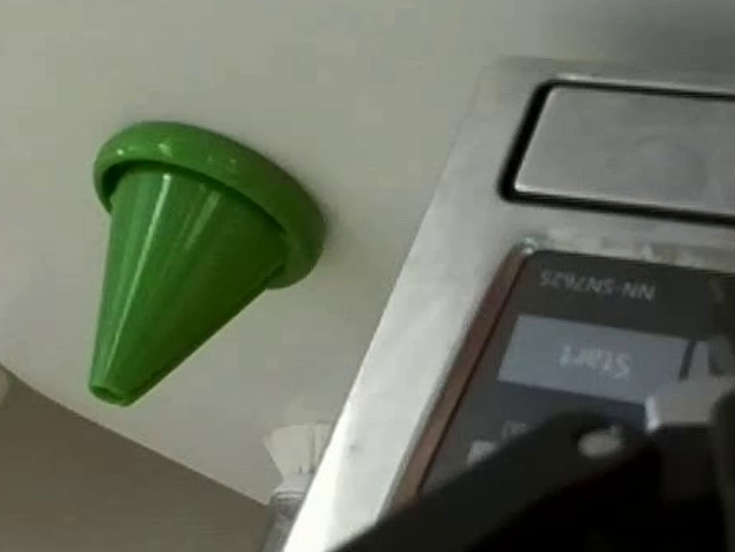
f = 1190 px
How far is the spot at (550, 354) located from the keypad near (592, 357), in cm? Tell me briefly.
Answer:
Close to 0.7 centimetres.
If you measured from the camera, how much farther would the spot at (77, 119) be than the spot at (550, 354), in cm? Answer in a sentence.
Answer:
The gap is 17.4 centimetres.
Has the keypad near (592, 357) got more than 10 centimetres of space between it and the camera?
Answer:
Yes.
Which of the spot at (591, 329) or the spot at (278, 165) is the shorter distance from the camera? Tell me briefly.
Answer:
Going with the spot at (591, 329).
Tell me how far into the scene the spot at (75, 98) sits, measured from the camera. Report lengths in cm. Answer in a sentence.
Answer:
The spot at (75, 98) sits about 35.2 centimetres away.
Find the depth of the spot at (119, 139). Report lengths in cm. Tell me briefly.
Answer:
Close to 35.3 centimetres.
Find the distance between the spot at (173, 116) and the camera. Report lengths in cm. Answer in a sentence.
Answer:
The depth is 33.9 centimetres.
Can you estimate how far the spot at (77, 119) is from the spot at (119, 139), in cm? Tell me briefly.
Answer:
Just about 1.7 centimetres.
